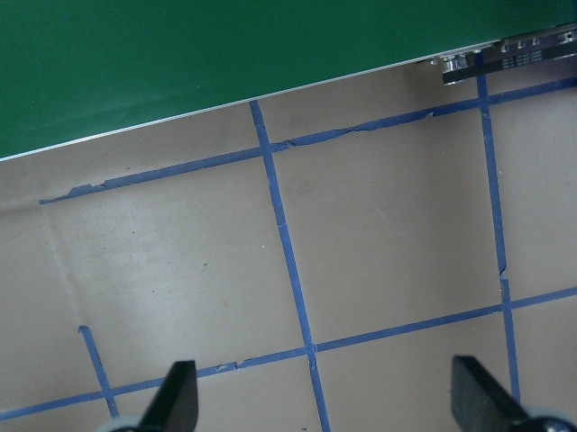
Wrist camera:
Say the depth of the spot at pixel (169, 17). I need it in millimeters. 351
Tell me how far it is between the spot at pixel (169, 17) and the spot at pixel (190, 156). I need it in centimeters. 14.0
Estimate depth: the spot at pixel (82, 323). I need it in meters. 0.477
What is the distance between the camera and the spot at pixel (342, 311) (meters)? 0.488
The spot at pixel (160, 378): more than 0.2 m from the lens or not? Yep.
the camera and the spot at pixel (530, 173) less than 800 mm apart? Yep.
